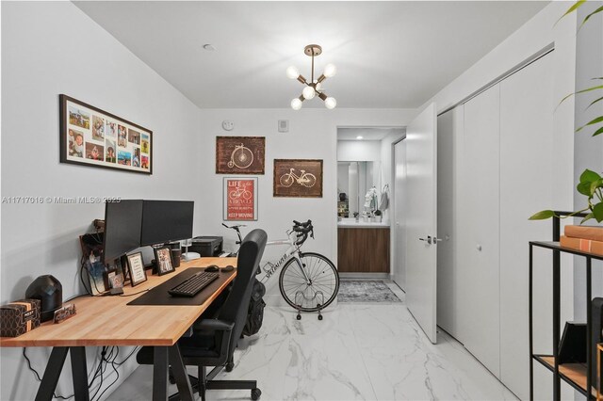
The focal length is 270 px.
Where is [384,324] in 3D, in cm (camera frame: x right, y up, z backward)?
(92, -137, -294)

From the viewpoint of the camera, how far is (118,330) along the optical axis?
3.87 ft

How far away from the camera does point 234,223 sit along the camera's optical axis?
3.49m

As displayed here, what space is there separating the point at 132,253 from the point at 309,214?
2047mm

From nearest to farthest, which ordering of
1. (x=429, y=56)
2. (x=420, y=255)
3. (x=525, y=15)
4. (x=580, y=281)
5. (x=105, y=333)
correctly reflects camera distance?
(x=105, y=333) < (x=580, y=281) < (x=525, y=15) < (x=429, y=56) < (x=420, y=255)

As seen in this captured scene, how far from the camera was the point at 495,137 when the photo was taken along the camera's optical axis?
80.2 inches

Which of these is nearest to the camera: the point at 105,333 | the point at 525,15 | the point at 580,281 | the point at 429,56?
the point at 105,333

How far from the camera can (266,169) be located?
3.48m

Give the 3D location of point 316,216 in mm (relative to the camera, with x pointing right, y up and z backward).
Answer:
(190, -203, -3469)

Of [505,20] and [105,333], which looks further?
[505,20]

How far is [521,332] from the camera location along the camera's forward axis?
1814 millimetres

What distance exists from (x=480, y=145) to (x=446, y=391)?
1.91 metres

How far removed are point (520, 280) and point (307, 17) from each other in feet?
7.37

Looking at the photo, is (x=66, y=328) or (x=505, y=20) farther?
(x=505, y=20)

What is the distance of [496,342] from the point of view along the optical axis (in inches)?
80.5

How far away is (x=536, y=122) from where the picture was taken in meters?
1.69

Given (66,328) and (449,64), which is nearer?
(66,328)

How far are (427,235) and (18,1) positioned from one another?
3.22 metres

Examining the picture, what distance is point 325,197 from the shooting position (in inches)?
136

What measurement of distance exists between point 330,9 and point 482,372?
9.44ft

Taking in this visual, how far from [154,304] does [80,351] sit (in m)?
0.46

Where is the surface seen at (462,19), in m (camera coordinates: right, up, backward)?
(1.03, 1.16, -1.70)

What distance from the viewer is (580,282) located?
4.57 feet
